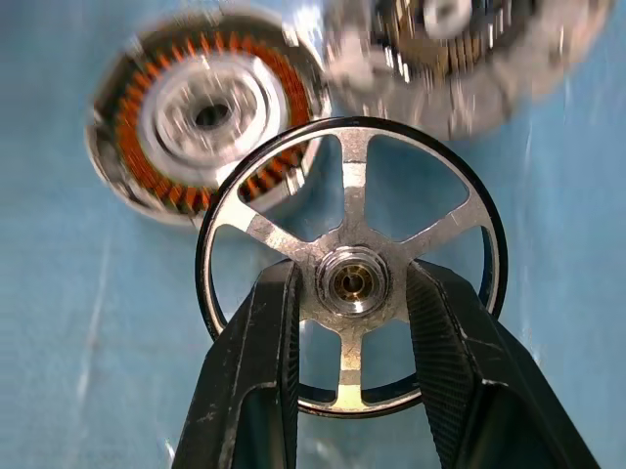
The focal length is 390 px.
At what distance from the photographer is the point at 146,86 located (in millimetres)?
157

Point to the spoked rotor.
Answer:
(352,265)

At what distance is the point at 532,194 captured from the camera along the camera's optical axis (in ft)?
0.573

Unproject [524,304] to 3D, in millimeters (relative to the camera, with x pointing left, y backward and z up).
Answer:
(-92, -162, -29)

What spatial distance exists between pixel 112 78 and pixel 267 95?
6.4 centimetres

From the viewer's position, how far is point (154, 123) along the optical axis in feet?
0.508

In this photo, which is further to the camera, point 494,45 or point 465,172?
point 494,45

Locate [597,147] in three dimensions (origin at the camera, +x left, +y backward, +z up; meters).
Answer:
(-0.137, -0.180, 0.043)

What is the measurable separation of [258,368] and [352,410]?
0.047m

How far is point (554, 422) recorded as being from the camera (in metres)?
0.055

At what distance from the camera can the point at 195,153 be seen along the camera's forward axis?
0.151m

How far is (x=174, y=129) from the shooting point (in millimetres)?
154

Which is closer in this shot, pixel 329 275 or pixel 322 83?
pixel 329 275

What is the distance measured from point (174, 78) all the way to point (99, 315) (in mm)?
109

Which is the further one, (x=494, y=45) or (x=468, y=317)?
(x=494, y=45)

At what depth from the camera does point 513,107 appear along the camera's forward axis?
0.116m

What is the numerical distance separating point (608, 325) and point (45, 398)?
0.802 ft

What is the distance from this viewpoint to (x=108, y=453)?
0.517 ft
